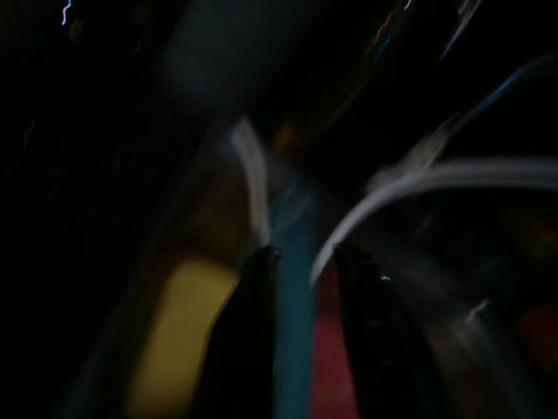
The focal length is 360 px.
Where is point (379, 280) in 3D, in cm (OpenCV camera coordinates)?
(2.3, 1.7, 8.4)

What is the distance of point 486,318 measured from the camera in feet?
1.630

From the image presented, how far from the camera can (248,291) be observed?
0.269ft

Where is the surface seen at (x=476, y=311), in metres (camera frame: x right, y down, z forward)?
(0.271, 0.143, 0.493)

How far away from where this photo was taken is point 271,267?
0.090 meters

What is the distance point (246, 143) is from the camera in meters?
0.406

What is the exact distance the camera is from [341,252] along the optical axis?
0.099m

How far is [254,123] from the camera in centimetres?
41.1

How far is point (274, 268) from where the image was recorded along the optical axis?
0.090m

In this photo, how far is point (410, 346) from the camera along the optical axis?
0.066 meters

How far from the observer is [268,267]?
0.090m
